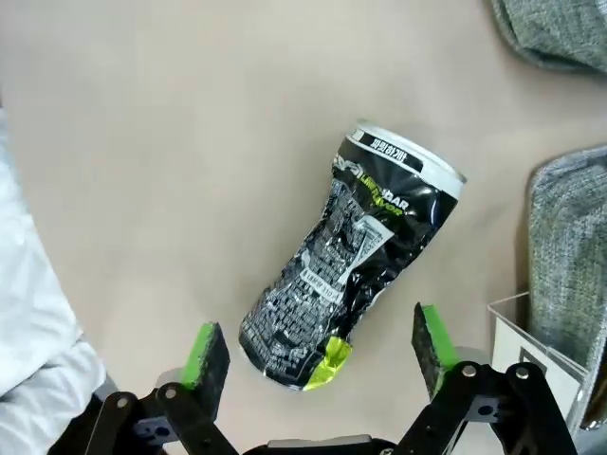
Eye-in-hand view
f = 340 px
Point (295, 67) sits 158 mm from the camera.
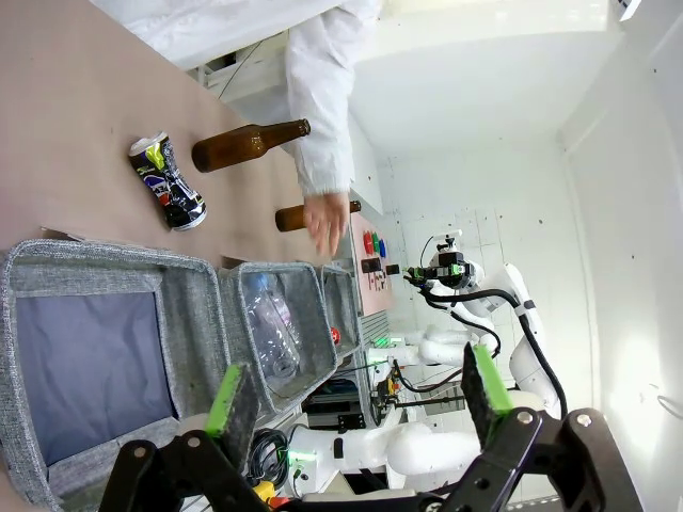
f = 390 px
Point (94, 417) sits 313 mm from the camera.
